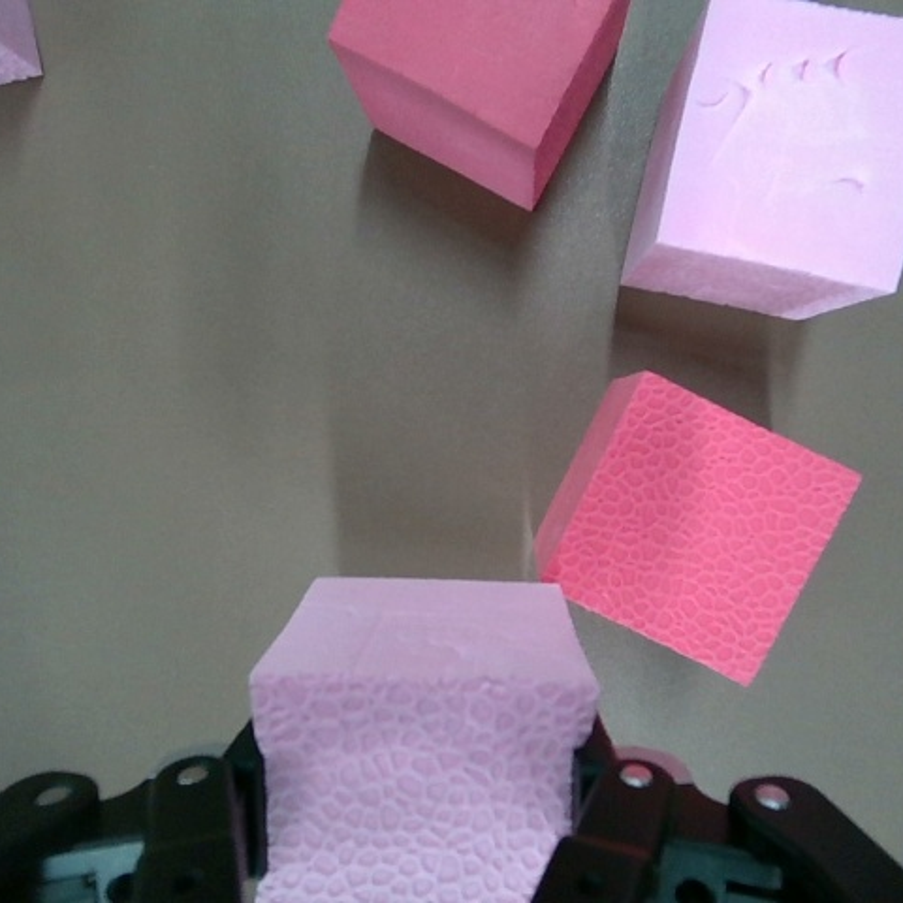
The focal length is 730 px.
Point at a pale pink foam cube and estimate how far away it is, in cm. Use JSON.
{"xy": [424, 710], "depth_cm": 12.6}
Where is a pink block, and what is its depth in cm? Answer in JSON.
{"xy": [687, 527], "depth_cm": 18.0}
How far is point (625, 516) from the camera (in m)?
0.181
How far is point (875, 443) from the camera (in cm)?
23.6
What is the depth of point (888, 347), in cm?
23.3
